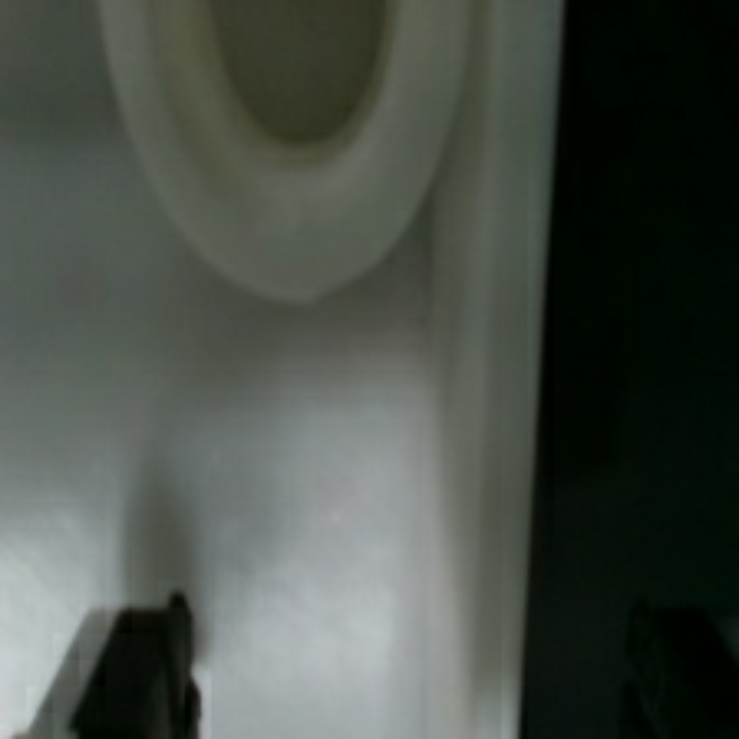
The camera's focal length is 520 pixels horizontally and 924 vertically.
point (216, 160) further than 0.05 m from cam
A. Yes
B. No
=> A. Yes
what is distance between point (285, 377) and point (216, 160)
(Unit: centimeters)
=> 2.5 cm.
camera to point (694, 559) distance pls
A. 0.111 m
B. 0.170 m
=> A. 0.111 m
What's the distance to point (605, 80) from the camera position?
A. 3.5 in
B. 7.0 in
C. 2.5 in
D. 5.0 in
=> A. 3.5 in
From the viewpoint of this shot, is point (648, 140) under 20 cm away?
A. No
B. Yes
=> B. Yes
